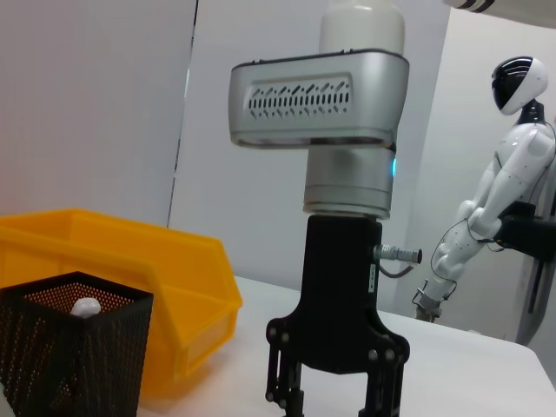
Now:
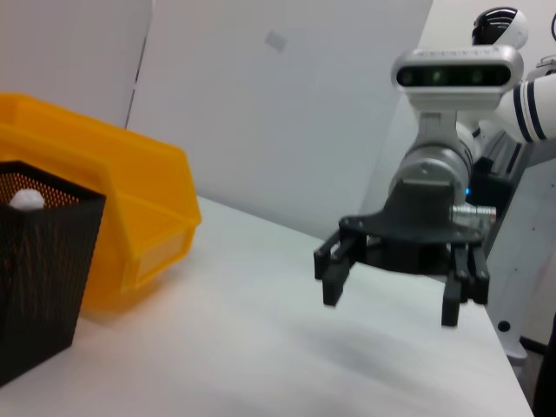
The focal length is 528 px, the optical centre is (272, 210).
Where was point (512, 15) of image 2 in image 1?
[529, 63]
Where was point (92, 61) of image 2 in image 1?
[134, 168]
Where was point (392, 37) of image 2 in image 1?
[403, 108]
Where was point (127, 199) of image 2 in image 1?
[173, 291]
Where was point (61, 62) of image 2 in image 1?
[107, 174]
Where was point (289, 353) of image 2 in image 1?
out of view
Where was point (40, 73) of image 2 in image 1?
[89, 186]
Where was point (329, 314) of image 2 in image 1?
hidden
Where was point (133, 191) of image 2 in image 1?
[178, 283]
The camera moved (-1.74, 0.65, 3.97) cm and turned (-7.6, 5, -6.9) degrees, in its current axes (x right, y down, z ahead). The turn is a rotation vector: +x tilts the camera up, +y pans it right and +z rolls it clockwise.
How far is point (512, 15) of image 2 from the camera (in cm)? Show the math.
Match in image 1: (529, 63)
Lens distortion: small
Without the rotation = (529, 63) rotated by (7.6, -5, 6.9) degrees = (503, 22)
Parallax in x = 503 - 512 = -9 px, too small to triangulate
Depth by eye ≈ 181.5 cm
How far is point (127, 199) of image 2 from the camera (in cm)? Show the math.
Match in image 1: (173, 291)
Lens distortion: small
Without the rotation = (173, 291) rotated by (7.6, -5, 6.9) degrees = (121, 206)
Parallax in y = 206 - 199 = 7 px, too small to triangulate
Depth by eye ≈ 51.3 cm
